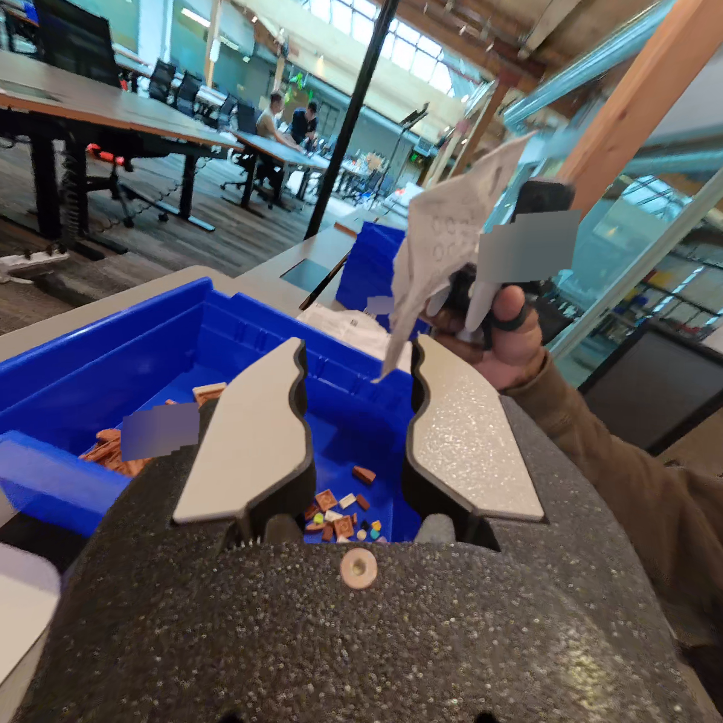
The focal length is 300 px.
Prompt: Estimate the camera's range to pixel (123, 219).
(1) 2.25 meters
(2) 4.72 meters
Response: 1

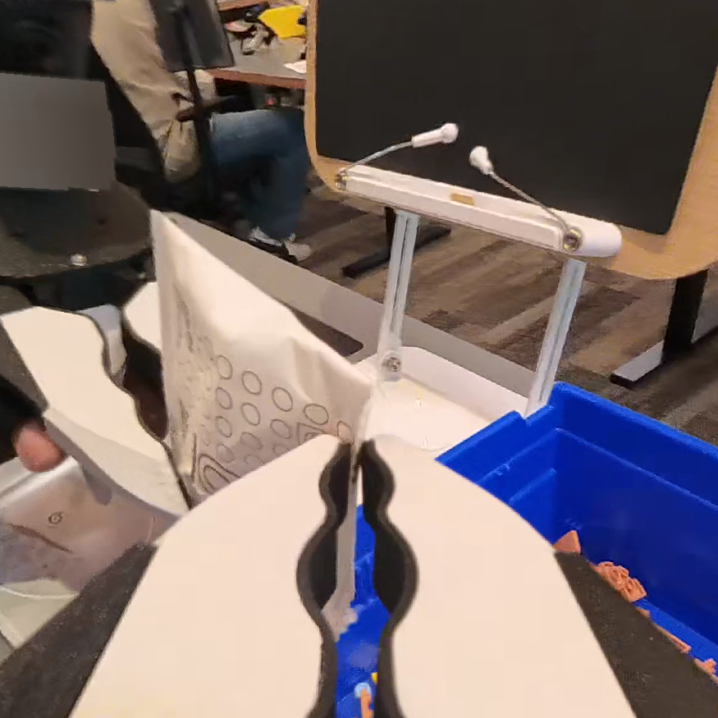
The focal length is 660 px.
Prompt: Estimate the camera's range to pixel (229, 208).
(1) 0.36 meters
(2) 0.70 meters
(3) 1.37 meters
(4) 2.69 meters
Response: 4

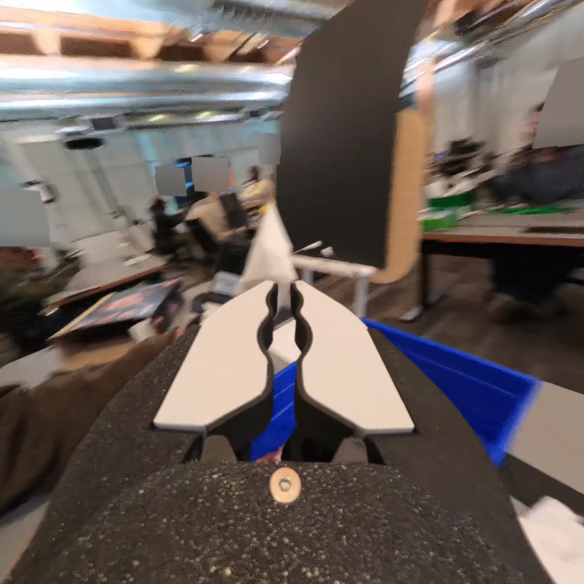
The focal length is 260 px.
Prompt: Estimate the camera's range to pixel (254, 4).
(1) 2.63 meters
(2) 1.46 meters
(3) 4.73 meters
Response: 1

